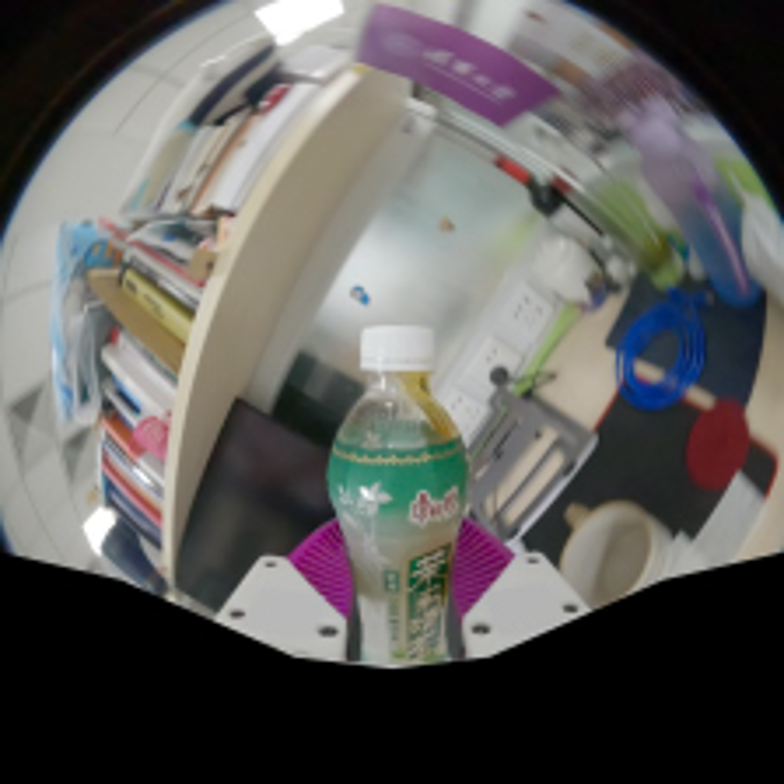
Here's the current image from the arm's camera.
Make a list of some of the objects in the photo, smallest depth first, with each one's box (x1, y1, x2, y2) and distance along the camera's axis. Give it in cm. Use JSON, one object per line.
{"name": "beige mug", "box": [560, 500, 672, 609], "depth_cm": 20.1}
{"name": "book", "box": [119, 270, 192, 343], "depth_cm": 33.6}
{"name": "black monitor", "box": [175, 402, 336, 612], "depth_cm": 52.2}

